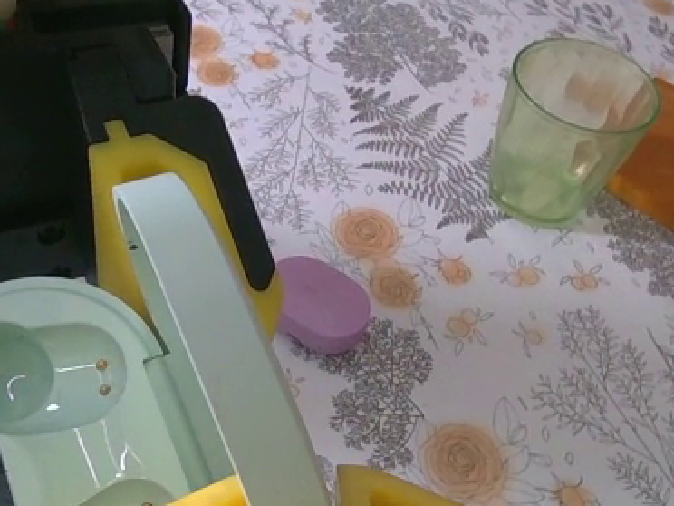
The distance from the camera to the green cup @ column 582, row 129 is 37.5 centimetres.
The surface at column 341, row 271 appears at a camera distance of 38.3 centimetres.
The distance from the camera to the charging case @ column 19, row 436 is 9.8 centimetres.
The Euclidean distance from the lid @ column 218, row 345 to the charging case @ column 19, row 436 measures 4.3 centimetres.
